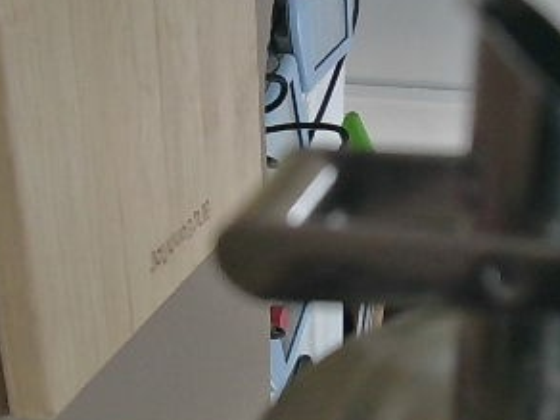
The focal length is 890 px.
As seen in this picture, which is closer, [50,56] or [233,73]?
[50,56]

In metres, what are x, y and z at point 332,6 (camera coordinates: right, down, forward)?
(0.061, -0.234, 1.025)

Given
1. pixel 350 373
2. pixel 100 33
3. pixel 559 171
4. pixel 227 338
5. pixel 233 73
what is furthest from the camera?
pixel 227 338

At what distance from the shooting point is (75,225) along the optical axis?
32.6 centimetres

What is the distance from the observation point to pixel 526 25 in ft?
0.419

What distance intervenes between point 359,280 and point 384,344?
5.9cm

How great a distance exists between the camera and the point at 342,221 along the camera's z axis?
0.158 m

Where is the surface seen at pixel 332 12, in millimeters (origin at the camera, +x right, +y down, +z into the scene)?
(61, -227, 1026)

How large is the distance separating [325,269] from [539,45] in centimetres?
4.9

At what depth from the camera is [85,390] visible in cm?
37.5

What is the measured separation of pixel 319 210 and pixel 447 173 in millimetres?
25

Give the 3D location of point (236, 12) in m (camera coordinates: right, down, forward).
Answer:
(-0.022, -0.102, 0.465)

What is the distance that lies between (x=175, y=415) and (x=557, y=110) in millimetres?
380

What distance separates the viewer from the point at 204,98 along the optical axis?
16.96 inches

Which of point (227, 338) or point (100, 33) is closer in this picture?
point (100, 33)

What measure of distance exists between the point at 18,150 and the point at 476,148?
187 millimetres

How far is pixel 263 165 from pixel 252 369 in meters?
0.136

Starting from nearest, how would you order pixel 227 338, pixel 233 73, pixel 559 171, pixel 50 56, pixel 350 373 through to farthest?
pixel 559 171
pixel 350 373
pixel 50 56
pixel 233 73
pixel 227 338

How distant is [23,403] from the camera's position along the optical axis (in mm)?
320

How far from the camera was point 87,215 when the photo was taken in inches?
13.09

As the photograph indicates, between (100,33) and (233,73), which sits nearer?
(100,33)

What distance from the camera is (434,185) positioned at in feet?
0.523

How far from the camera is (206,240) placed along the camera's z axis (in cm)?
44.8
